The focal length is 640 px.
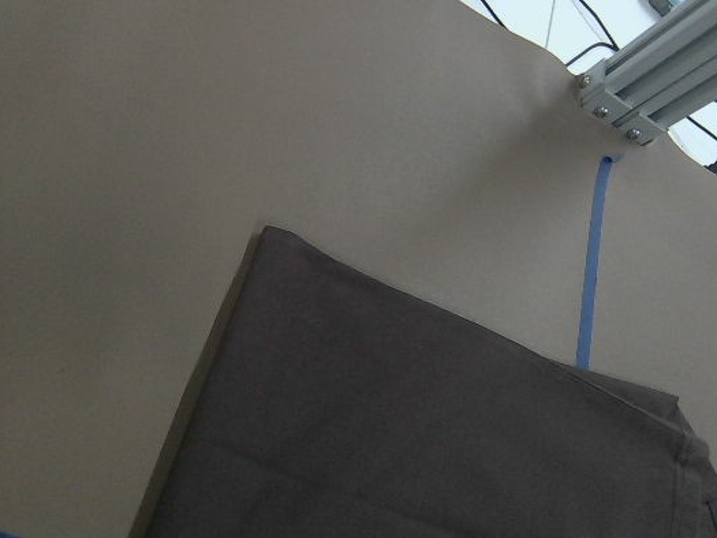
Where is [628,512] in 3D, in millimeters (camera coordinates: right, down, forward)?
(152, 137, 364)

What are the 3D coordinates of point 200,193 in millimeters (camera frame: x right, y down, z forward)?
(-77, -37, 307)

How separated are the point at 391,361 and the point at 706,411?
237mm

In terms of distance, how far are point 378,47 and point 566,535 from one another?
0.301 meters

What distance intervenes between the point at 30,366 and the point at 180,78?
0.527 ft

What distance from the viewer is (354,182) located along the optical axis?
352 mm

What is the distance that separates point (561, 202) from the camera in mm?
426

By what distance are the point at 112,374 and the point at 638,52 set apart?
1.276 ft

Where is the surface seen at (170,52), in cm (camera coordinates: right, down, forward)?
(-9.8, -11.3, 32.6)

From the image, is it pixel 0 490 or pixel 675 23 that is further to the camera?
pixel 675 23

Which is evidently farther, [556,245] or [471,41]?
[471,41]

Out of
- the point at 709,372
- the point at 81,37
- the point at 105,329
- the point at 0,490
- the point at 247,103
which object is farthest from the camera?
the point at 709,372

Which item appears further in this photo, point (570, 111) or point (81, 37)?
point (570, 111)

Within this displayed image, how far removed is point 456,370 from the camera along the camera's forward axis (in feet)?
1.121

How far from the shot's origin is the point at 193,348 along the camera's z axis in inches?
11.05

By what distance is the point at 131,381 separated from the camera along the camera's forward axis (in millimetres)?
264

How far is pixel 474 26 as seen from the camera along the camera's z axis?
1.464 feet

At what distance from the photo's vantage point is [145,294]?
0.914 feet

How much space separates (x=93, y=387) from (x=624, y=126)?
1.311 feet

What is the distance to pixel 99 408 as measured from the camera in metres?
0.255

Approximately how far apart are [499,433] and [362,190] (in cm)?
15.0

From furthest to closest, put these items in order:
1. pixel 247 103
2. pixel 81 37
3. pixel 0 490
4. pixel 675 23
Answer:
pixel 675 23
pixel 247 103
pixel 81 37
pixel 0 490

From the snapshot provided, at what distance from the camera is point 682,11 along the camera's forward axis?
400 millimetres
